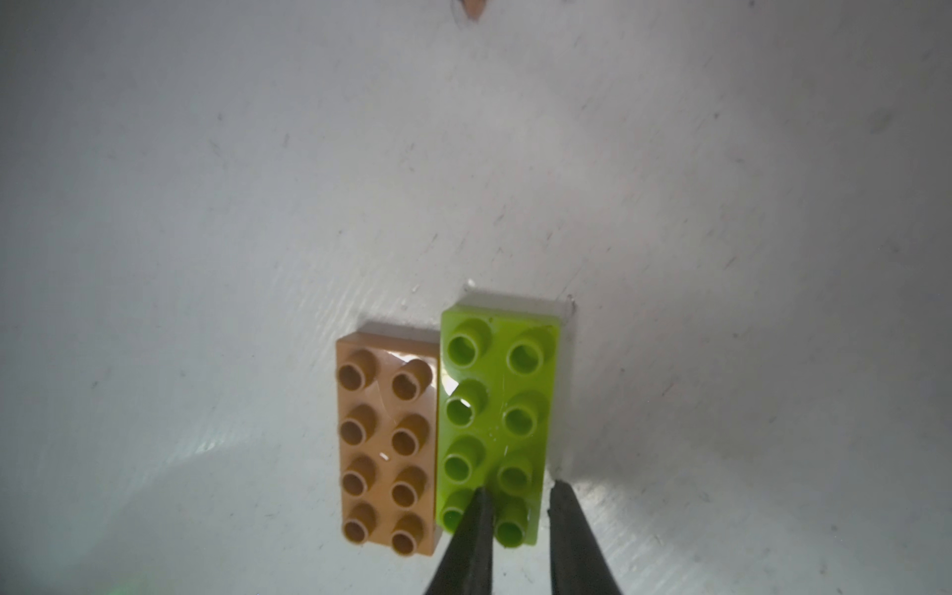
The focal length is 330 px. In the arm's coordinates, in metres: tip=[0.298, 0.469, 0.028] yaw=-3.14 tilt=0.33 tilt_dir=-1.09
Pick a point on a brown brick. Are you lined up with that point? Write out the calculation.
Brown brick: pixel (389, 448)
Going straight down, the gripper lands at: (502, 497)
Offset right in the image ~ -0.033 m
Offset up in the image ~ 0.012 m
Image right, in the arm's axes = (cos(yaw), sin(yaw)) = (cos(-3.14), sin(-3.14)) = (-1.000, -0.002)
Image up, in the arm's axes = (-sin(yaw), cos(yaw)) = (0.002, -1.000)
Move = offset right * image right + offset up * image up = -0.033 * (-1.000, -0.002) + 0.012 * (0.002, -1.000) = (0.033, -0.012) m
New position = tip + move = (0.298, 0.469) + (0.033, -0.012) = (0.331, 0.457) m
Distance to move = sqrt(0.033**2 + (-0.012)**2) = 0.035 m
Lined up (within 0.02 m)? 0.035 >= 0.02, so no
